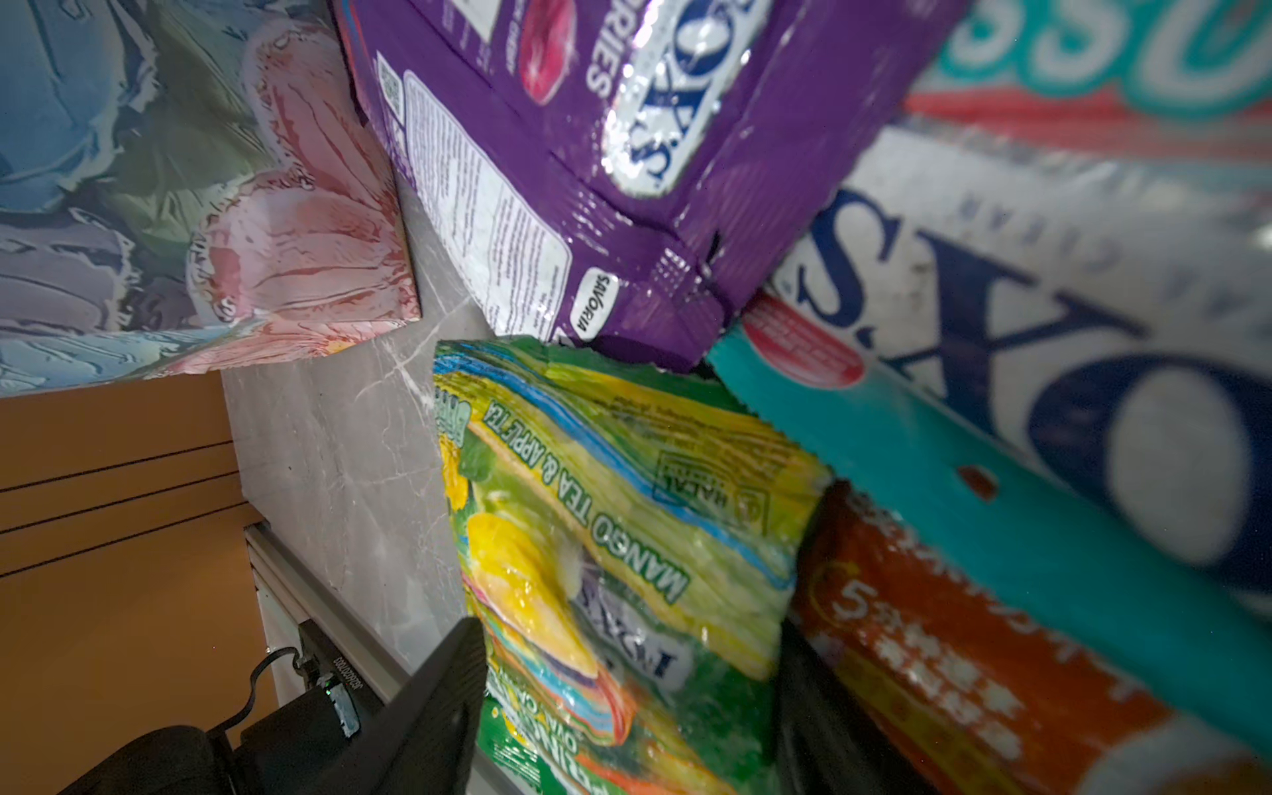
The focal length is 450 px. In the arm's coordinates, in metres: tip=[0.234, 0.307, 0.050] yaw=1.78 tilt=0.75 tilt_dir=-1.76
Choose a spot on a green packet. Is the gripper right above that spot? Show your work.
Green packet: pixel (620, 524)
Going straight down, the gripper lands at: (616, 640)
Error right in the image ≈ 0.005 m
Error up in the image ≈ 0.028 m
Image right, in the arm's axes = (cos(yaw), sin(yaw)) = (cos(1.78), sin(1.78)) = (-0.208, 0.978)
Image up, in the arm's axes = (-sin(yaw), cos(yaw)) = (-0.978, -0.208)
Move = error right · image right + error up · image up = 0.005 · (-0.208, 0.978) + 0.028 · (-0.978, -0.208) = (-0.028, -0.001) m
New position = tip + move = (0.234, 0.307) + (-0.028, -0.001) = (0.206, 0.306) m
Length of the move = √((-0.028)² + (-0.001)²) = 0.028 m
Lined up (within 0.02 m)? 0.028 ≥ 0.02, so no
